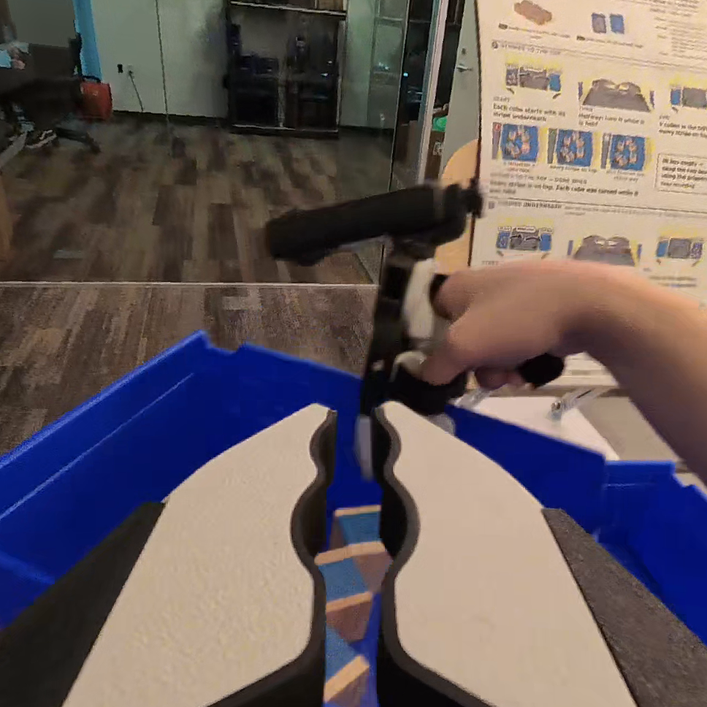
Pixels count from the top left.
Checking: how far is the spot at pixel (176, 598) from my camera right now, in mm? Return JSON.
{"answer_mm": 74}
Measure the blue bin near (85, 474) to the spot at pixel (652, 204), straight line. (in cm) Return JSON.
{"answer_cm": 58.4}
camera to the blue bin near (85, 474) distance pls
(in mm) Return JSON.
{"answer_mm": 333}
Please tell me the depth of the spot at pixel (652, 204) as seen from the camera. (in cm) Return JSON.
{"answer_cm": 62.5}
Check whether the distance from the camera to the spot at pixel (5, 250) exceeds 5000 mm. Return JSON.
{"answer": false}
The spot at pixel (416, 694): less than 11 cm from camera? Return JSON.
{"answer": true}
